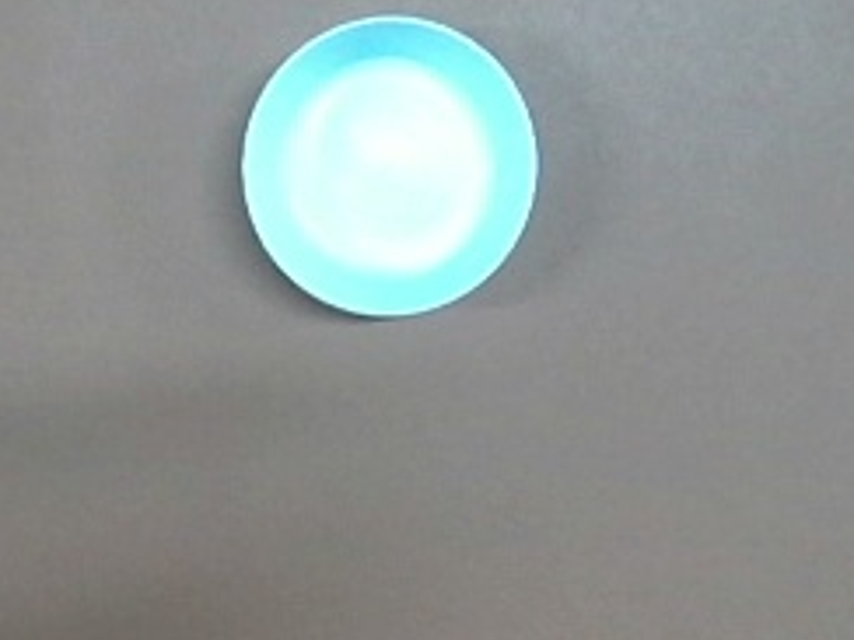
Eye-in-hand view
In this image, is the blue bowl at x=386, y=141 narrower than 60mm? No.
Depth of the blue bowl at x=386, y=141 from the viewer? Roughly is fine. Roughly 586mm.
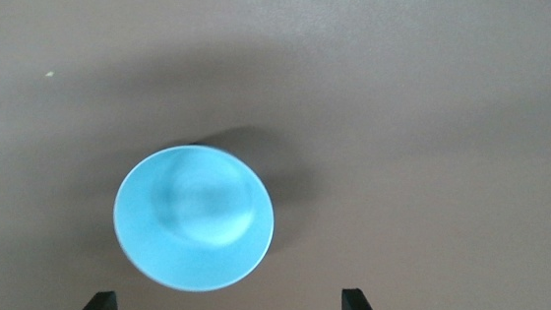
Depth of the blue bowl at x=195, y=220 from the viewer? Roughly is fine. Roughly 334mm.
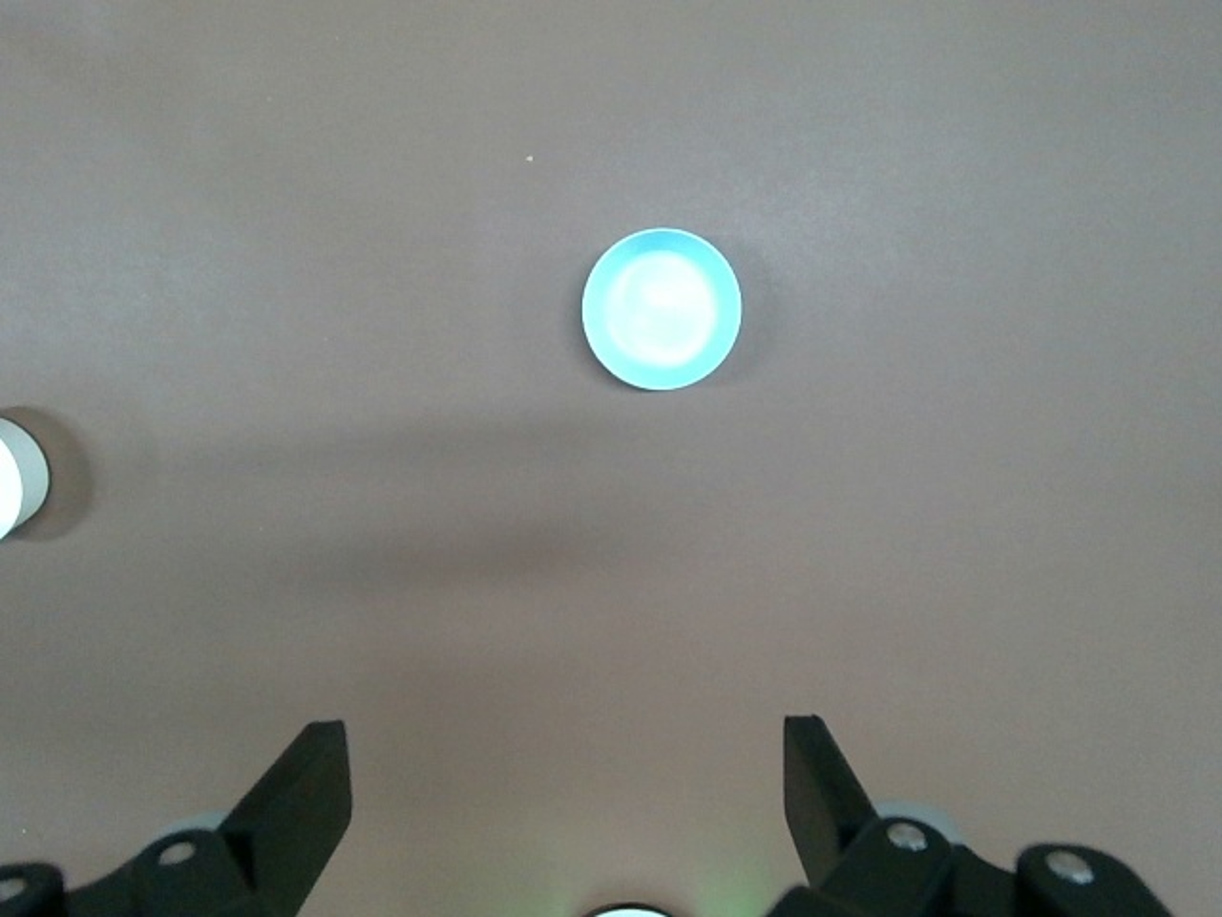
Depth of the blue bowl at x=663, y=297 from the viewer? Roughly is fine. Roughly 591mm.
